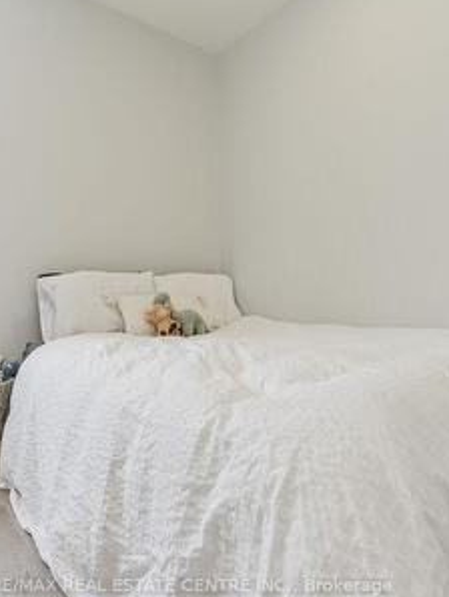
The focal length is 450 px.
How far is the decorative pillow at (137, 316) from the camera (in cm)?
215.2
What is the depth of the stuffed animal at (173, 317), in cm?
212.1
